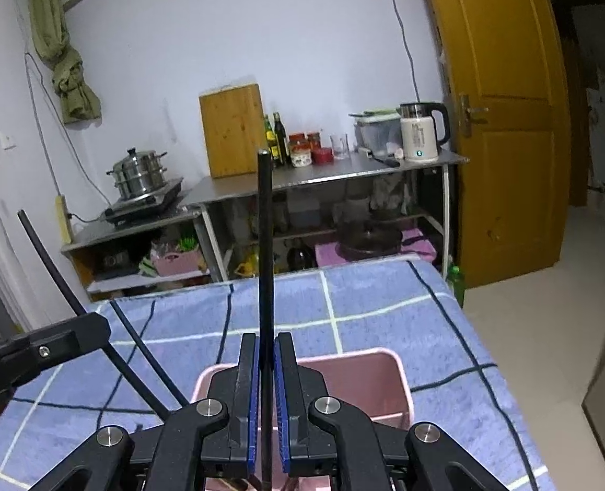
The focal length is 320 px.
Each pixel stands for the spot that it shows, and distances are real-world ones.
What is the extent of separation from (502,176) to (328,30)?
1082mm

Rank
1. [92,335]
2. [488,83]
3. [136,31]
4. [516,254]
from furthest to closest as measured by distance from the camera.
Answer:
[516,254] → [136,31] → [488,83] → [92,335]

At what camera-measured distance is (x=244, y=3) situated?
1.252m

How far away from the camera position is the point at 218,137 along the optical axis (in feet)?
4.890

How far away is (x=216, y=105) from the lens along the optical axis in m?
1.439

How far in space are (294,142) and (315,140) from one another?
0.332ft

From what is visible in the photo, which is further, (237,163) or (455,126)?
(237,163)

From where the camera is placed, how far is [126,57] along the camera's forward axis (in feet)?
4.261

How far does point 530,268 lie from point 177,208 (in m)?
1.891

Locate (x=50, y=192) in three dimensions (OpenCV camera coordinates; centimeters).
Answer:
(-115.0, -27.0, 113.9)

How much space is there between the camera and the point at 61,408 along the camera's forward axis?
0.339 meters

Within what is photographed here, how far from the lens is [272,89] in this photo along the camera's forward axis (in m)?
1.448

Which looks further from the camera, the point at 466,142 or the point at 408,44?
the point at 408,44

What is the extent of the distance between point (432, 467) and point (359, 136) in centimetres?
161.2

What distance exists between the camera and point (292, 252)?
66.37 inches

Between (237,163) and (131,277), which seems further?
(237,163)

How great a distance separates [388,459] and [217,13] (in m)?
1.760

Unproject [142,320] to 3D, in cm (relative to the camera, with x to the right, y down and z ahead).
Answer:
(-29.6, 13.9, 53.7)

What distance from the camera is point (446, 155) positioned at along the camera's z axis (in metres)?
1.202

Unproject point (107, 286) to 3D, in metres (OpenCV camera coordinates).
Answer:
(-0.927, 0.189, 1.327)

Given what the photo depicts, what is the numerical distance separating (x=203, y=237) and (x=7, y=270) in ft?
2.882

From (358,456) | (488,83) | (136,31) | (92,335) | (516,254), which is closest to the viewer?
(358,456)

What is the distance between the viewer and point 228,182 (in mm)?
1422
